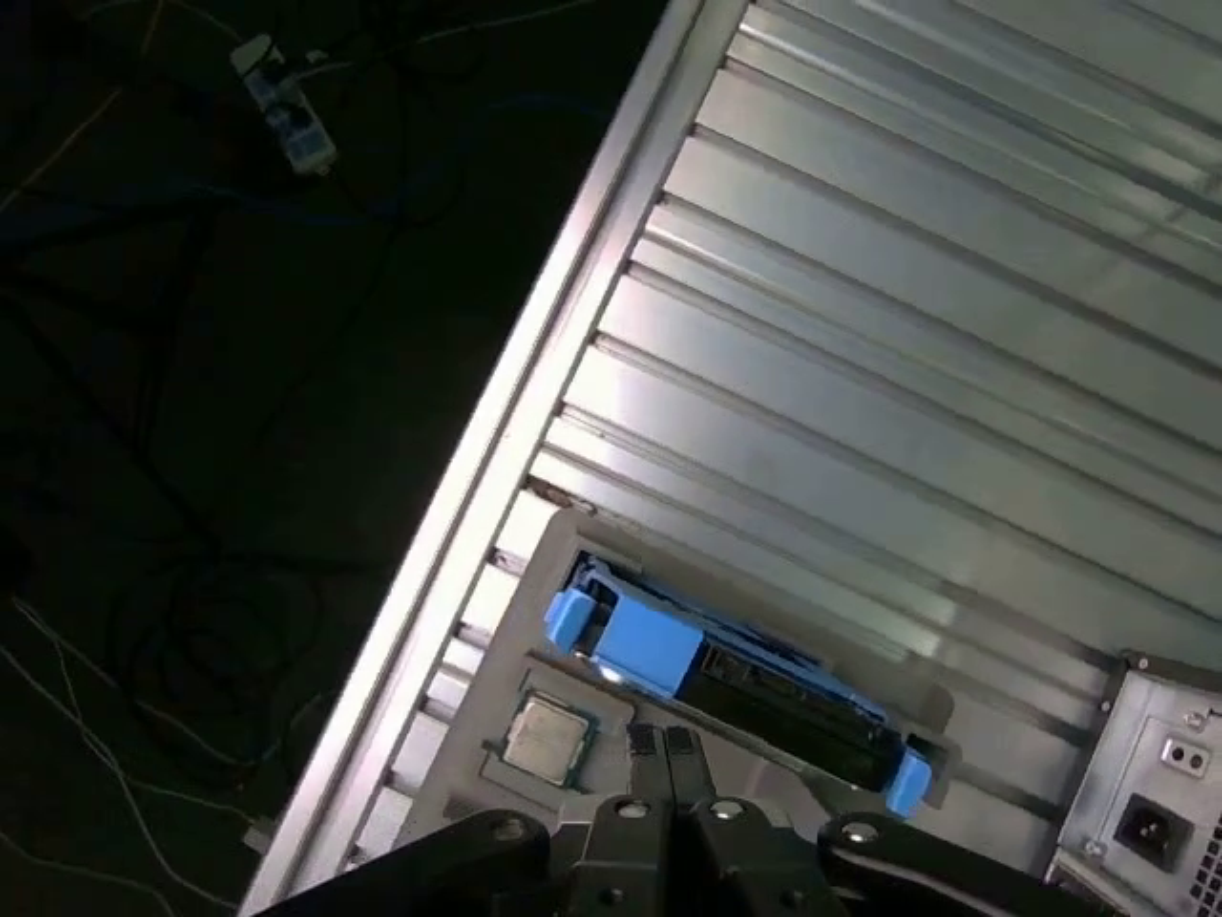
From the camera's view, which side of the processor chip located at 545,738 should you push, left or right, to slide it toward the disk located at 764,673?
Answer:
left
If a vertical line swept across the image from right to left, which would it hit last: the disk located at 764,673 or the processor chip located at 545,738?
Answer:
the processor chip
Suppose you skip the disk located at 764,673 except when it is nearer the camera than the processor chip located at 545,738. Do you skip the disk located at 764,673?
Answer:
no
